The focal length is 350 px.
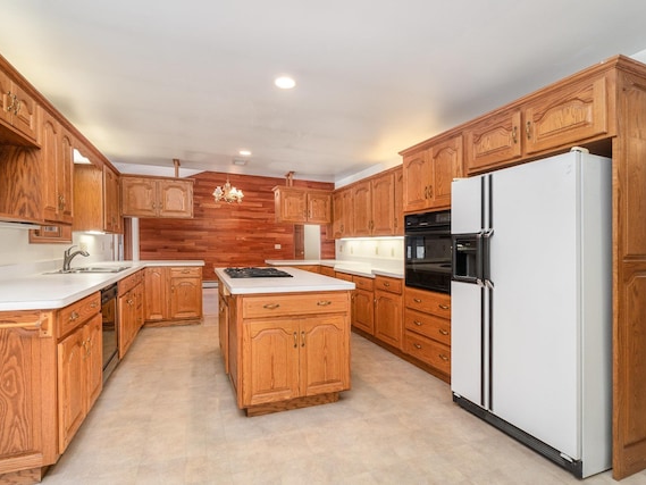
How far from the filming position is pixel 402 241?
15.0ft

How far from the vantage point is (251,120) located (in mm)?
3462

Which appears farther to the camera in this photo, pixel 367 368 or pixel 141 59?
pixel 367 368

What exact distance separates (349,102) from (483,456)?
271 cm

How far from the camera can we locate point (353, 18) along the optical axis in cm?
187

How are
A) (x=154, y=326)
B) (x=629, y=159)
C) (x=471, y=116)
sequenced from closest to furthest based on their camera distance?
(x=629, y=159), (x=471, y=116), (x=154, y=326)

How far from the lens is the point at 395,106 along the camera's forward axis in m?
3.07

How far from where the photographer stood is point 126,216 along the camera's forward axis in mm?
5159

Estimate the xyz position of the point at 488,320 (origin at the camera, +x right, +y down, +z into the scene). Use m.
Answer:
(1.07, 0.50, 2.22)

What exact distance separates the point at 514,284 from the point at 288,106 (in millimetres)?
2300

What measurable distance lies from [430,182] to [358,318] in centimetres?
209

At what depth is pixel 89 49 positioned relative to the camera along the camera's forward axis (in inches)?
86.4

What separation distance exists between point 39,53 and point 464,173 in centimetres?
308

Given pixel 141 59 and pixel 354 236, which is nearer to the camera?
pixel 141 59

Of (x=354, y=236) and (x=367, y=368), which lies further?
(x=354, y=236)

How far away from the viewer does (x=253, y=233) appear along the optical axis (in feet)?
27.2

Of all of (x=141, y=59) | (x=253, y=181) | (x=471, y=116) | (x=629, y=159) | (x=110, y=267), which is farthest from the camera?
(x=253, y=181)

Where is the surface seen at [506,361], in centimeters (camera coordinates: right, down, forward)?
(111, 72, 209)

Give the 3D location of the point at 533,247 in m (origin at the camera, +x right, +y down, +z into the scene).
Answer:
(1.18, 0.03, 1.94)

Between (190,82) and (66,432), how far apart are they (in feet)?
7.77

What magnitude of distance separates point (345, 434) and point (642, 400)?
1.62 meters

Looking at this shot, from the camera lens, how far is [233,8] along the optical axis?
70.8 inches

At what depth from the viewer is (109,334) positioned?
9.47 ft
